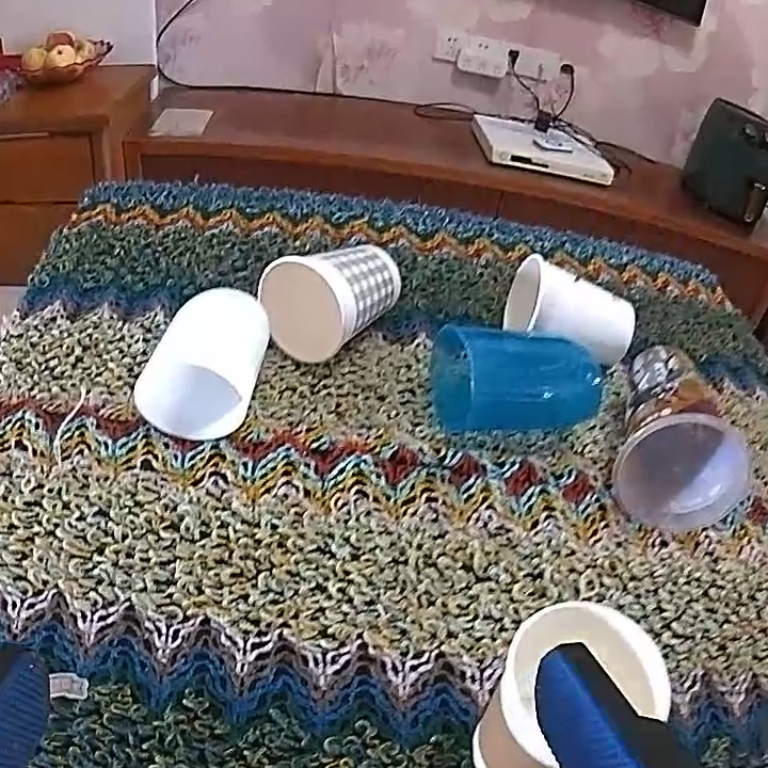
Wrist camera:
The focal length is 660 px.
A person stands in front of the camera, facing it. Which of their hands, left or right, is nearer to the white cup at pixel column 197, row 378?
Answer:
right
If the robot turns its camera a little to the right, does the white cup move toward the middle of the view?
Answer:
no
